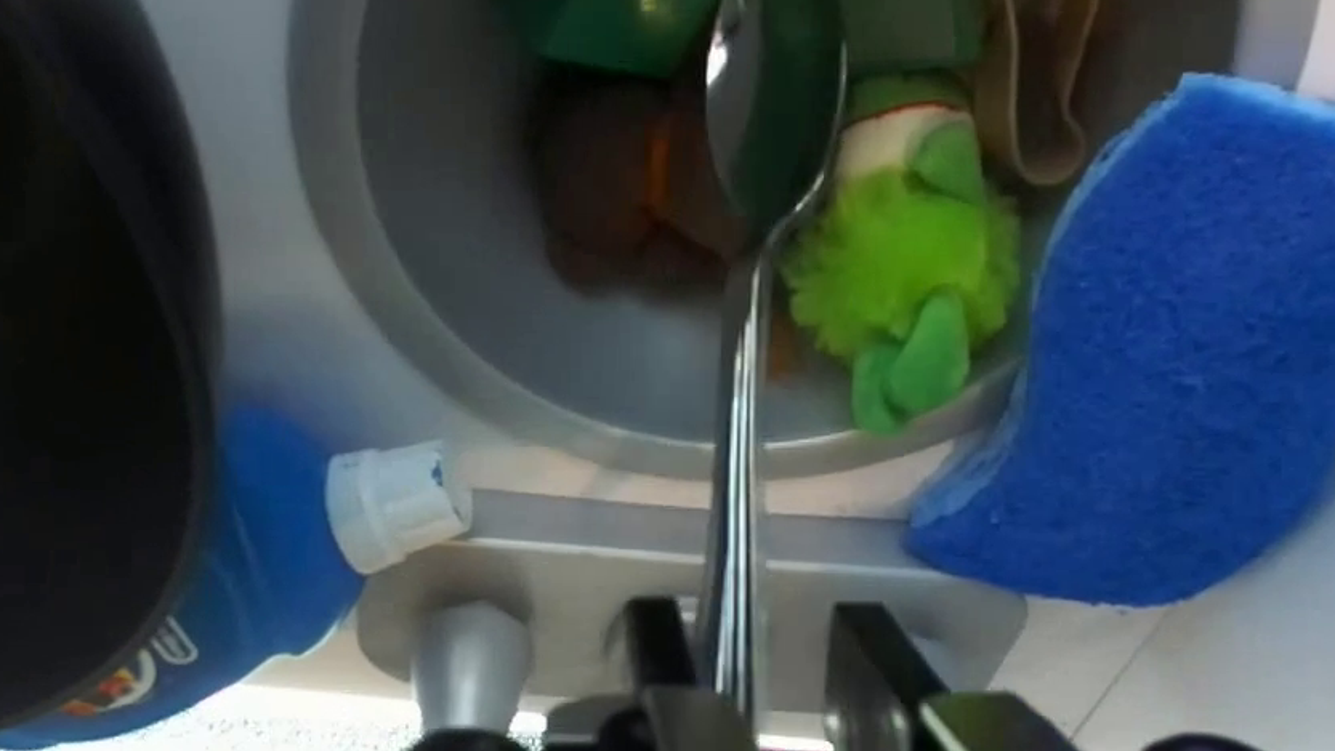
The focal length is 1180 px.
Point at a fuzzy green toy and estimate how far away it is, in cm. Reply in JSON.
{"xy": [901, 268], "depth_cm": 23.0}
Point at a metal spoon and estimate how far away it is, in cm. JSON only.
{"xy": [779, 48], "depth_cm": 22.3}
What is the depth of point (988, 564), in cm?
25.4
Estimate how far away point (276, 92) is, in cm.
20.2
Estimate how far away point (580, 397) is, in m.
0.25
